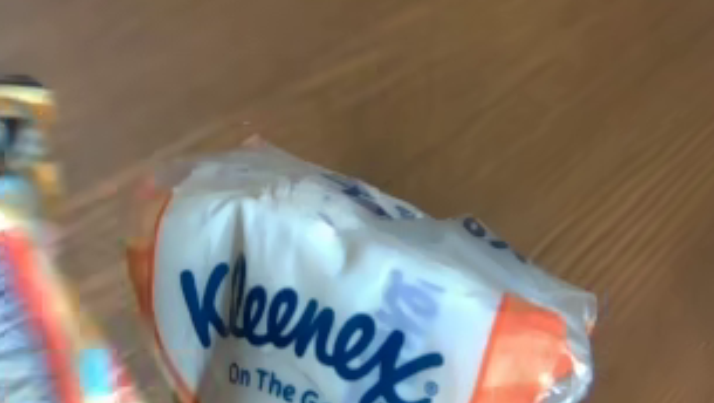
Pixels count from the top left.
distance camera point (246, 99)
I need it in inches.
15.1 inches
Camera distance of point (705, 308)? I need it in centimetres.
60.0 centimetres
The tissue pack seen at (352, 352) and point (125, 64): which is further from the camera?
point (125, 64)
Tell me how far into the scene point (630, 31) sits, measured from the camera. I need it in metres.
0.573 metres
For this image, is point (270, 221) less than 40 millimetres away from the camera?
no
